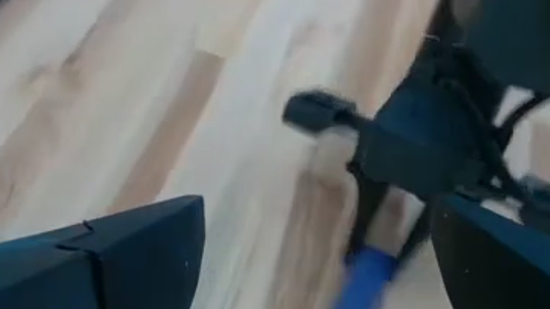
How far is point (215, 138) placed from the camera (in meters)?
0.395

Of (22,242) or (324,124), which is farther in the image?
(324,124)

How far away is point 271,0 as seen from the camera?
0.474m

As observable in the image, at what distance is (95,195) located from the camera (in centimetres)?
36.6

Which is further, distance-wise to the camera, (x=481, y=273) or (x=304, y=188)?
(x=304, y=188)

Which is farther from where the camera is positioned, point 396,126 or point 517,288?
point 396,126

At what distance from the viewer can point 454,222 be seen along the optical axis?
0.311 feet

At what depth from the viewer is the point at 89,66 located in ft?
1.388

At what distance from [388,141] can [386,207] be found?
0.129 m

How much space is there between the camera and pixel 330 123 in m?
0.311

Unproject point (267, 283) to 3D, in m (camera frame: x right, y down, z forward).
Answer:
(-0.005, 0.087, 0.341)

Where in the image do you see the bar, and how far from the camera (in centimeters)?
(357, 308), 32.8 centimeters

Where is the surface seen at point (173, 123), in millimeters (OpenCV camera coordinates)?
(-82, -26, 400)

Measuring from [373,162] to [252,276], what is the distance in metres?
0.130

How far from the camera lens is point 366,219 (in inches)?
12.97

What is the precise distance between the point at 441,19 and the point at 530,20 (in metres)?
0.092

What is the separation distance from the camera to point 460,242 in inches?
3.64
